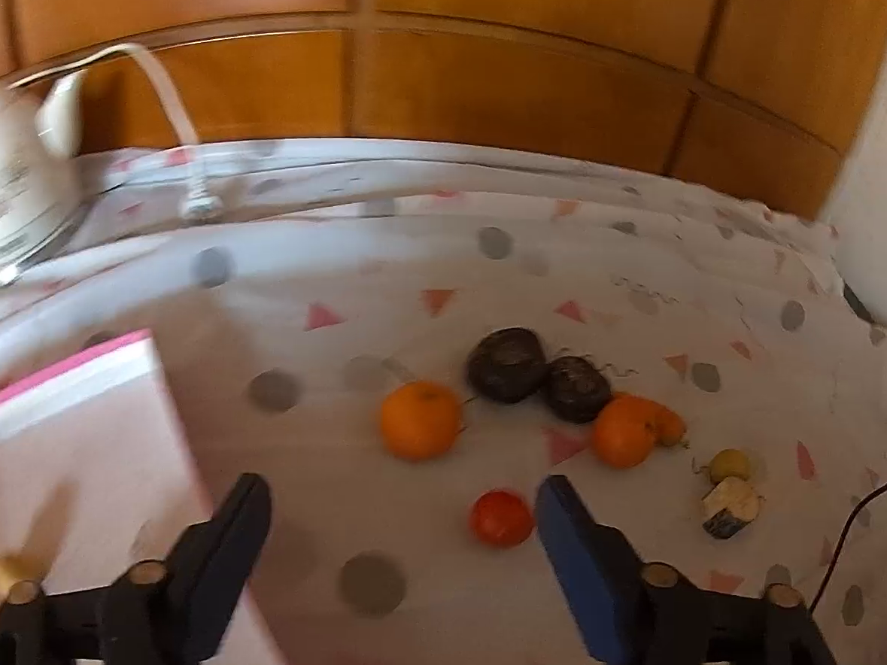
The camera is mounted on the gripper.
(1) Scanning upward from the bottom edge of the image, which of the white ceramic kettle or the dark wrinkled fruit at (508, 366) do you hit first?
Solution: the dark wrinkled fruit
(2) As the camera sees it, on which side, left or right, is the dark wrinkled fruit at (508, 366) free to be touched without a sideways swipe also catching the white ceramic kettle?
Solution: right
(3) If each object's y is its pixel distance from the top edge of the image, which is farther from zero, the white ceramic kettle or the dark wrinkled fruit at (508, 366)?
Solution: the dark wrinkled fruit
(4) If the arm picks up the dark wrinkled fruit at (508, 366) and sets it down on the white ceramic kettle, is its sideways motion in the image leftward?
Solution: yes
